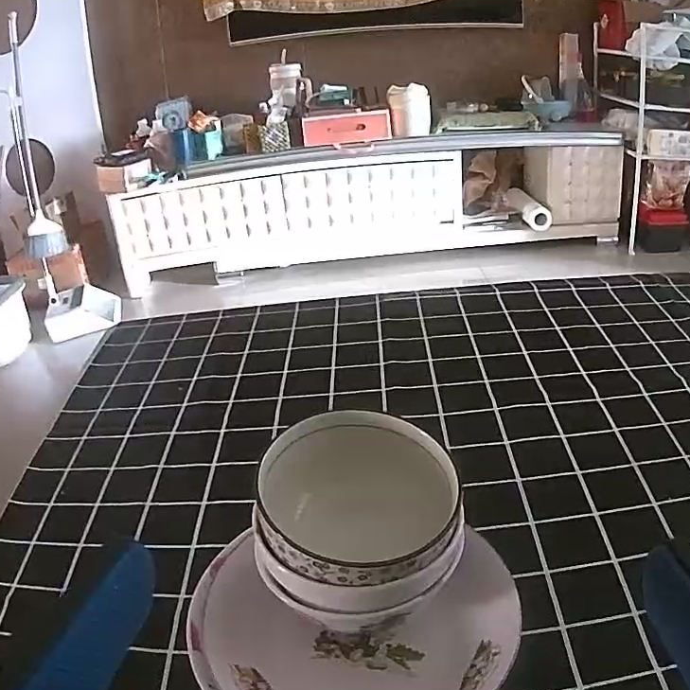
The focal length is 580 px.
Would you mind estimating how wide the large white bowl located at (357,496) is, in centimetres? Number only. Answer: 10.3
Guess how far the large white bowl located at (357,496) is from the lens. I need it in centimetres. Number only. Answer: 29.6
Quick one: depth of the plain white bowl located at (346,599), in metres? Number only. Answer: 0.265
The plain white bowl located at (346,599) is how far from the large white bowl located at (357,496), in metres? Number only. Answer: 0.055
